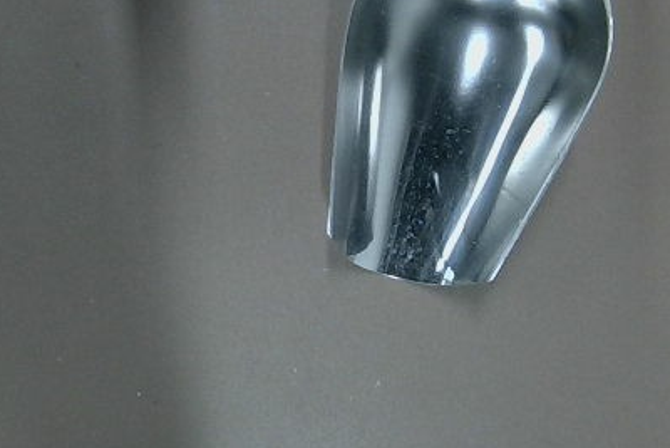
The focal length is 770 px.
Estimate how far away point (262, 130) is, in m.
0.32
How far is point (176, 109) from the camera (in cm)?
31.7
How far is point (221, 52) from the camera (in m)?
0.32
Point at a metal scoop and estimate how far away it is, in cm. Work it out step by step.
Position in the image: (479, 32)
Opposite edges: (351, 22), (603, 67)
Size in the image = √((603 - 351)² + (67 - 22)²) = 256 px
Actual size ≈ 9.8 cm
Distance = focal length · actual size / size in the image = 770 · 9.8 / 256 = 29.5 cm
